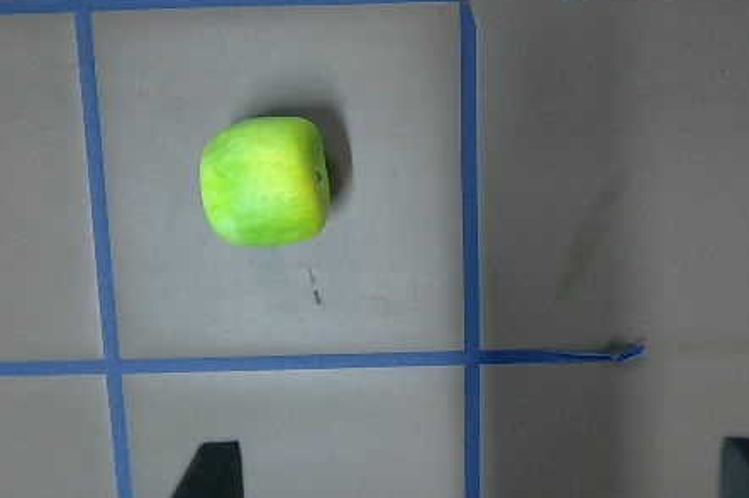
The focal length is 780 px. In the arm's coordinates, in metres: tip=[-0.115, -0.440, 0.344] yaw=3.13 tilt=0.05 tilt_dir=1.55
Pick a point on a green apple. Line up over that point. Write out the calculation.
Green apple: pixel (263, 165)
Going straight down, the gripper lands at: (444, 174)
Gap right in the image ≈ -0.101 m
Gap up in the image ≈ 0.017 m
Image right, in the arm's axes = (cos(yaw), sin(yaw)) = (cos(3.13), sin(3.13)) = (-1.000, 0.012)
Image up, in the arm's axes = (-sin(yaw), cos(yaw)) = (-0.012, -1.000)
Move = gap right × image right + gap up × image up = -0.101 × (-1.000, 0.012) + 0.017 × (-0.012, -1.000) = (0.101, -0.018) m
Goal = tip + move = (-0.115, -0.440) + (0.101, -0.018) = (-0.014, -0.458) m
Distance to move = √(0.101² + (-0.018)²) = 0.103 m
Lined up already (within 0.02 m)? 0.103 ≥ 0.02, so no
